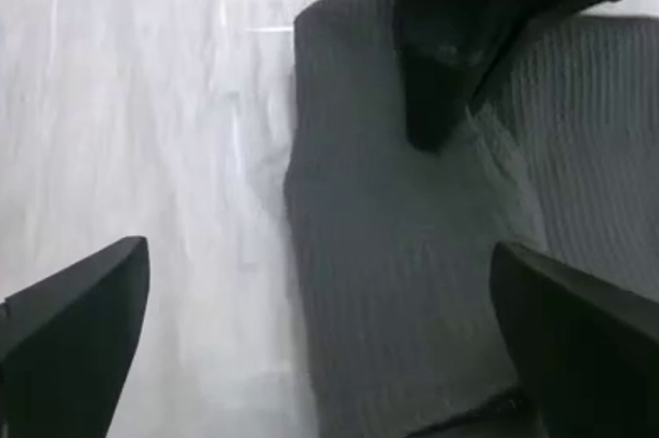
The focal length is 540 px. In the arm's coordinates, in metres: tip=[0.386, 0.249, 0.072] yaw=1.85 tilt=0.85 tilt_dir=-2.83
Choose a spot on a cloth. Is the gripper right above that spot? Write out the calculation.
Cloth: at (628, 161)
Where the gripper would land: (316, 330)
Offset right in the image ≈ 0.123 m
Offset up in the image ≈ 0.065 m
Image right, in the arm's axes = (cos(yaw), sin(yaw)) = (cos(1.85), sin(1.85)) = (-0.276, 0.961)
Image up, in the arm's axes = (-sin(yaw), cos(yaw)) = (-0.961, -0.276)
Move = offset right · image right + offset up · image up = 0.123 · (-0.276, 0.961) + 0.065 · (-0.961, -0.276) = (-0.096, 0.100) m
Target = tip + move = (0.386, 0.249) + (-0.096, 0.100) = (0.290, 0.349) m
Distance to move = √((-0.096)² + 0.100²) = 0.139 m
Lined up (within 0.02 m)? 0.139 ≥ 0.02, so no
